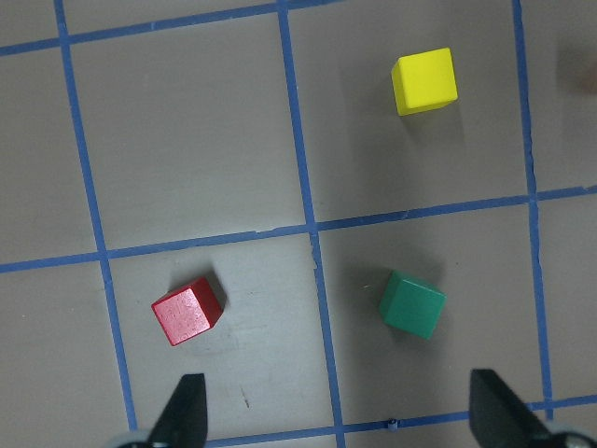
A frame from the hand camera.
Measured from the camera, the yellow cube at 423,79 is 16 inches away.
The camera is separated from the red block by 18 inches.
